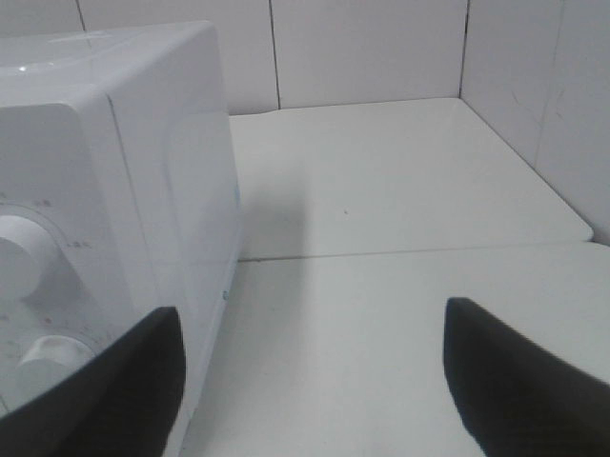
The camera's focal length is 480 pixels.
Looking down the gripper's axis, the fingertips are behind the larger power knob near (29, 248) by 7.9 centimeters.
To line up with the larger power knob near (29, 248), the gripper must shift left.
